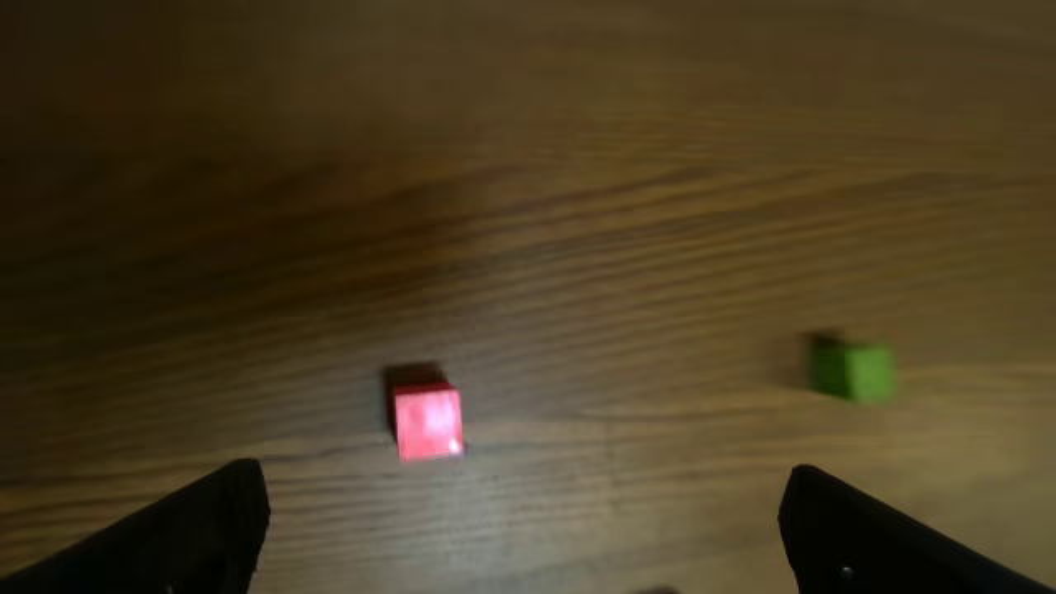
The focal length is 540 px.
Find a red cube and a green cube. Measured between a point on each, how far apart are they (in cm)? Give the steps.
Red cube: pixel (426, 405), depth ≈ 22.9 cm
Green cube: pixel (852, 373), depth ≈ 28.9 cm
Gap across the image ≈ 22.2 cm
Depth gap = 28.9 - 22.9 = 6.0 cm
Distance = sqrt(gap across the image^2 + depth gap^2) = sqrt(22.2^2 + 6.0^2) = 23.0 cm
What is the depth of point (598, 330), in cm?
28.1
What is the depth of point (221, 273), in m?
0.237
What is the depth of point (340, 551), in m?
0.238
